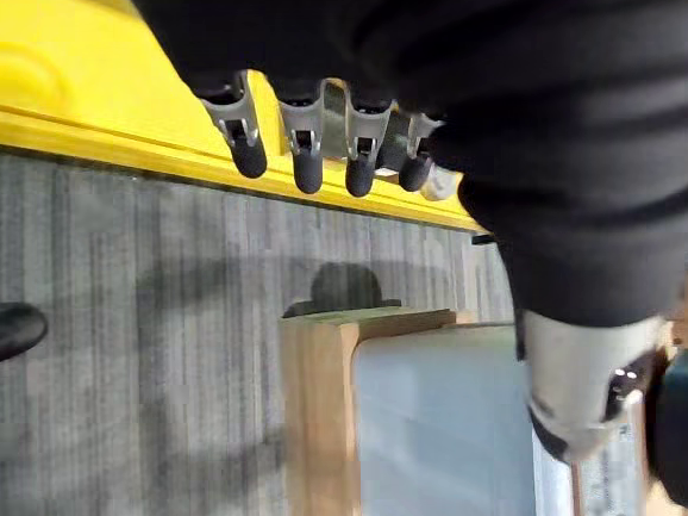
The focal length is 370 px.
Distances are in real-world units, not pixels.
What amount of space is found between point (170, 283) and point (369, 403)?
331 millimetres

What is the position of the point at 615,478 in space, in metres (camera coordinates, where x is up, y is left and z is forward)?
(-0.168, -0.207, 0.276)

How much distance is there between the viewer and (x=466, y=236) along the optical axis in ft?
2.99

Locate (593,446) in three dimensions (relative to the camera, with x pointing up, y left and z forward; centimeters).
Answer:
(-4.5, -6.0, 8.8)

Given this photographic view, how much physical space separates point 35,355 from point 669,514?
0.67 m

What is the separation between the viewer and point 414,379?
0.44 m

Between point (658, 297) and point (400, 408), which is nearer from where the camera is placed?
point (658, 297)

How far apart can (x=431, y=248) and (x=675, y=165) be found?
32.14 inches

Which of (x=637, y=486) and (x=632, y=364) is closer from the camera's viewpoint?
(x=632, y=364)

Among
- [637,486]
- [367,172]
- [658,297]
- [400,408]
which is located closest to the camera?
[658,297]

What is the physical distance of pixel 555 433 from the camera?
0.273 feet

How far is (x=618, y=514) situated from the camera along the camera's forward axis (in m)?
0.28

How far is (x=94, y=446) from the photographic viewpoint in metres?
0.48

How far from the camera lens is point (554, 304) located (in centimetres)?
6.9

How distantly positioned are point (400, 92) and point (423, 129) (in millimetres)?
86

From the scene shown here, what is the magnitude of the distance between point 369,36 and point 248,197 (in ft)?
1.86

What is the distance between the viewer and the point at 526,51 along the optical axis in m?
0.05

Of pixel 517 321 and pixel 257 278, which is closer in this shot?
pixel 517 321

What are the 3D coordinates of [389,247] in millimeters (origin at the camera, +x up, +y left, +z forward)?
(22, -94, 769)

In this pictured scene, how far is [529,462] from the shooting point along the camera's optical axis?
0.33 metres

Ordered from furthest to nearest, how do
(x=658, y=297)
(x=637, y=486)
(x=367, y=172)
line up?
(x=637, y=486) → (x=367, y=172) → (x=658, y=297)

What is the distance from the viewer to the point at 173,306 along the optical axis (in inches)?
21.45
